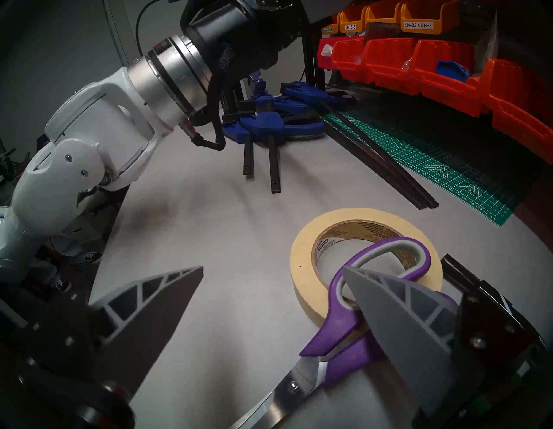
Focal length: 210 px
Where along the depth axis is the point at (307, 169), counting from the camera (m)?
0.311 m
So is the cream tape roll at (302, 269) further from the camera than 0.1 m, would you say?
Yes
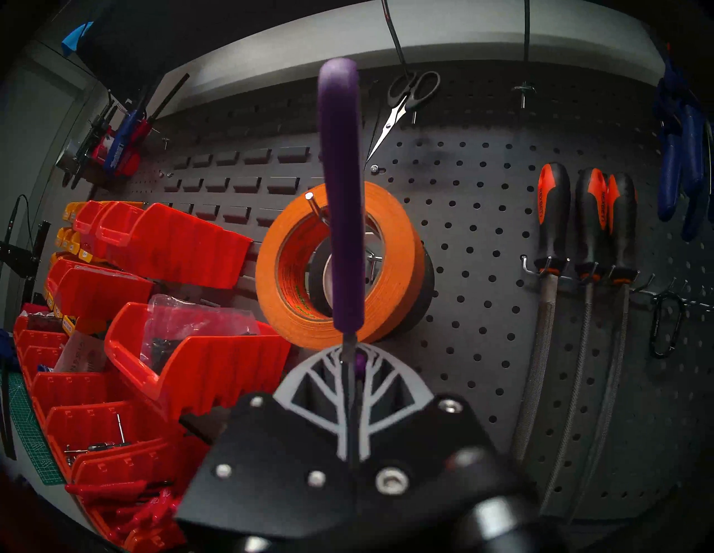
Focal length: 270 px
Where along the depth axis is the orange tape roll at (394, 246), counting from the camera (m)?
0.160 m
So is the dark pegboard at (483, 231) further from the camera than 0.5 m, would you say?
No
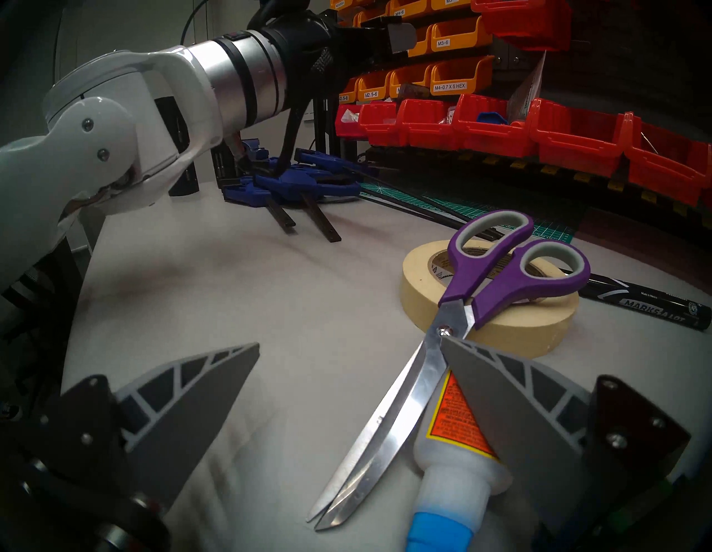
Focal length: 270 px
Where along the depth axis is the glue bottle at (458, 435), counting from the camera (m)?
0.084 m
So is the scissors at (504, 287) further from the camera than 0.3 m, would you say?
No
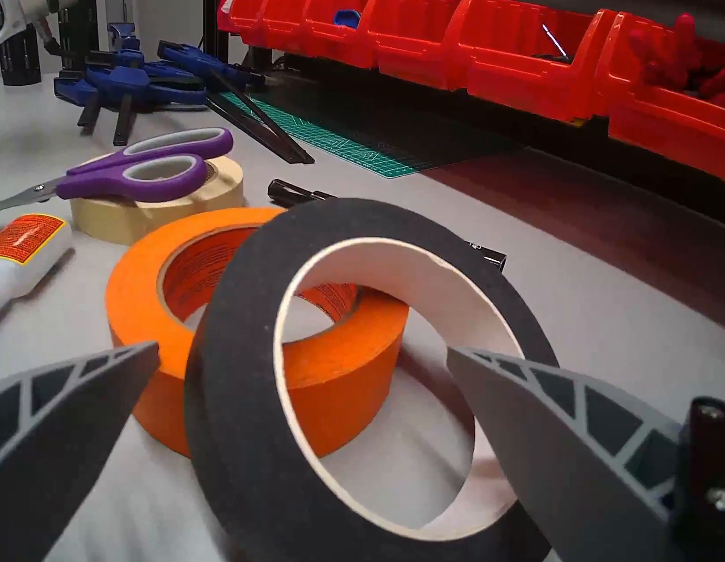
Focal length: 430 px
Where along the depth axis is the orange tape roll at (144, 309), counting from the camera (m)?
0.134 m
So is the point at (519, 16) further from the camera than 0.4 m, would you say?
No
